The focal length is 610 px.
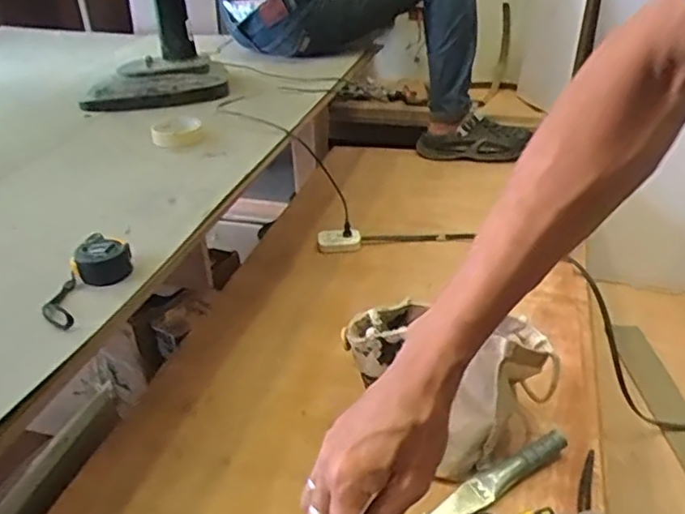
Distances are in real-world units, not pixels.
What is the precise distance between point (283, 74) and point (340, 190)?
279 mm

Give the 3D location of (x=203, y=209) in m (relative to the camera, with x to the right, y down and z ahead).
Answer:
(-0.181, -0.061, 0.793)

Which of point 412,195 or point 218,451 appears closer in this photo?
point 218,451

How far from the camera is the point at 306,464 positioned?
74.9 centimetres

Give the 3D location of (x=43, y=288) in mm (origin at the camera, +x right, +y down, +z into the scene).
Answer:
(-325, 34, 666)

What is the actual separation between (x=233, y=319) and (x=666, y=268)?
1205 millimetres

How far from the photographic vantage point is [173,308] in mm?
1196

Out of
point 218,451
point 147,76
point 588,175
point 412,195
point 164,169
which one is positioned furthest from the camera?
point 412,195

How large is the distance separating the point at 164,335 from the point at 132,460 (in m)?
0.429

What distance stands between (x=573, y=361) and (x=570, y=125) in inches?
23.87

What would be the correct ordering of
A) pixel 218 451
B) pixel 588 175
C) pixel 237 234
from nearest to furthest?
pixel 588 175 → pixel 218 451 → pixel 237 234

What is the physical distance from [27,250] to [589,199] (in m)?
0.635

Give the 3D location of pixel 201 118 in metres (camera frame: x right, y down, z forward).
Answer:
(-0.239, -0.234, 1.036)

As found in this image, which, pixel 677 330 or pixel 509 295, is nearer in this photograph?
pixel 509 295

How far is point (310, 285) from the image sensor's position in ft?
3.584

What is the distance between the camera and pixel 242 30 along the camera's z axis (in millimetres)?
1359

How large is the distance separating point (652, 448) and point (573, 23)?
3.582ft

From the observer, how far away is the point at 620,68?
0.364m

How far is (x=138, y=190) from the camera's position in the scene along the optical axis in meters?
0.812

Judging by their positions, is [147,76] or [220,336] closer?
[220,336]

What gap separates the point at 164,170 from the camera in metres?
0.883

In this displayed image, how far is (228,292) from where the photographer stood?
105.1 cm

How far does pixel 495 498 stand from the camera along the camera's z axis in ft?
2.301
